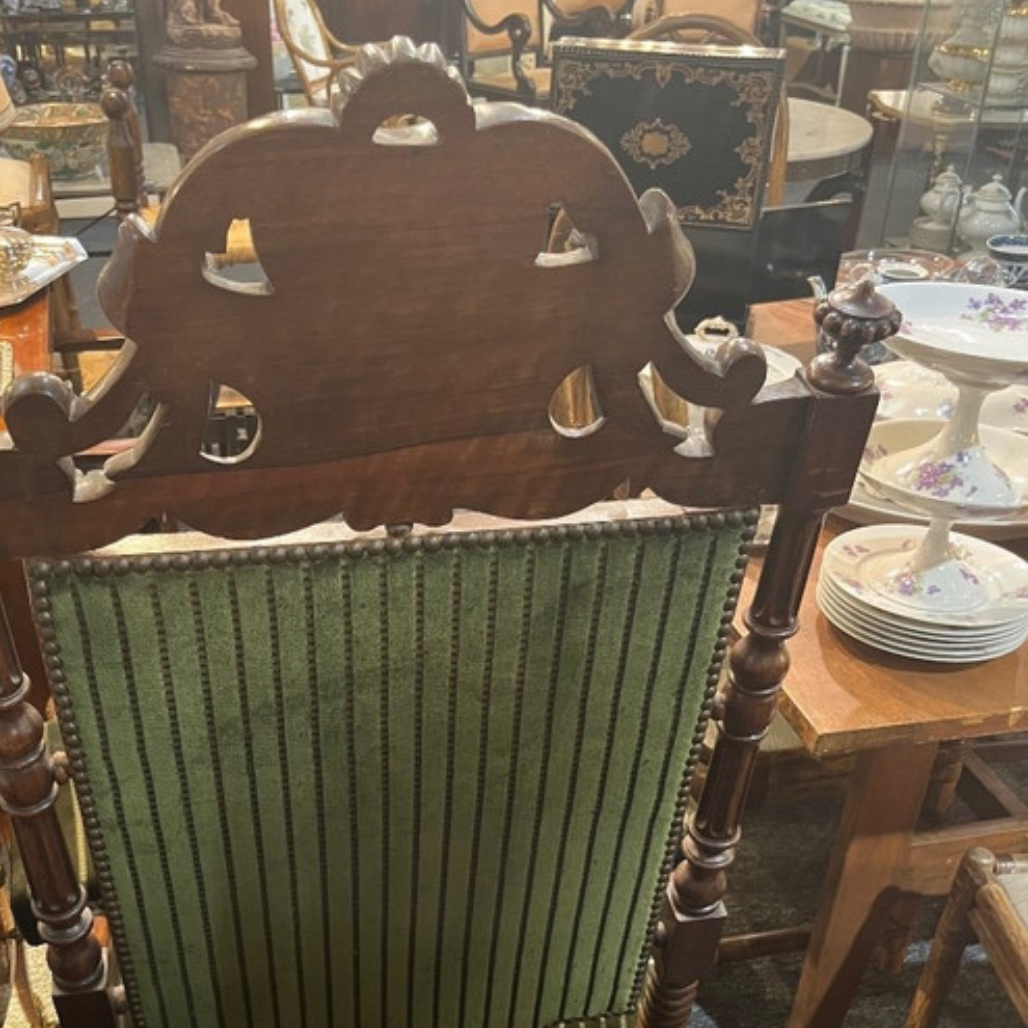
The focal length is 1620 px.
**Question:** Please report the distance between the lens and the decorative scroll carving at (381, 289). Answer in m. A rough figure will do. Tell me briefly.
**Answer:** Looks like 1.2 m.

